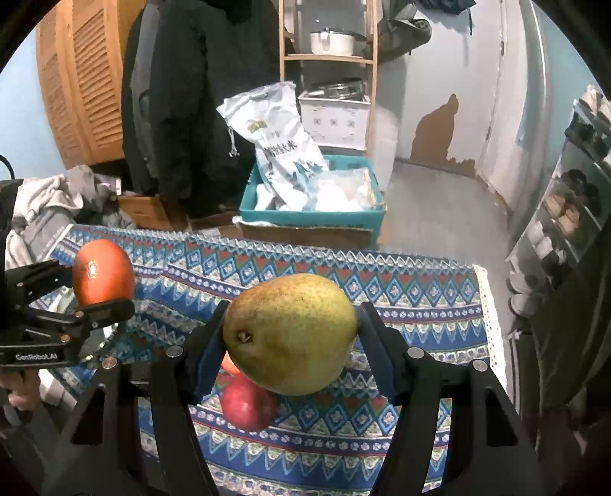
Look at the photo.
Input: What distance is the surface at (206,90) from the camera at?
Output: 49.7 centimeters
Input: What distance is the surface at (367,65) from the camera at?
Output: 72.1 centimeters
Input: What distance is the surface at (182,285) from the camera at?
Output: 37.2 centimeters
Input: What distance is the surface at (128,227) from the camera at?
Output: 93.9 centimeters
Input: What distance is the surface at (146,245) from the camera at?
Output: 45.4 centimeters
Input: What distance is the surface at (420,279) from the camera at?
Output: 36.4 centimeters
